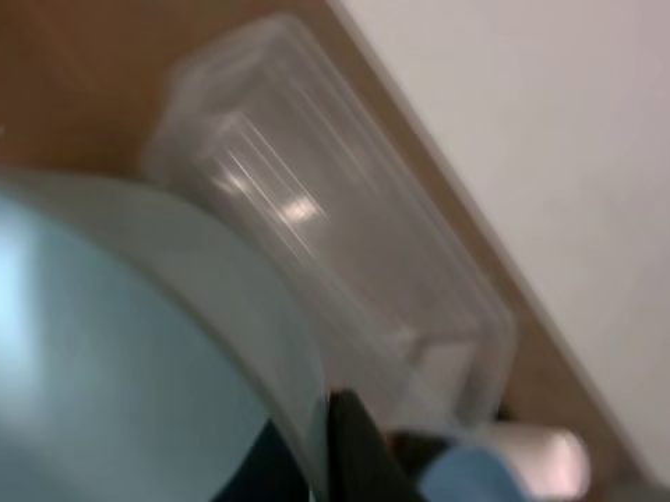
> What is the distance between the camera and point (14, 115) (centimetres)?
About 27.4 cm.
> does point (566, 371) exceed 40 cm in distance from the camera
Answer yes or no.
Yes.
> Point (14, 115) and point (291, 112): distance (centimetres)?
About 22.7 cm.
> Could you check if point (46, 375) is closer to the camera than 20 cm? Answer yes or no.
Yes.
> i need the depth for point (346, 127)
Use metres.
It's 0.475 m away.
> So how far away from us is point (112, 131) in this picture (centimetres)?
I'd estimate 31.1 cm.
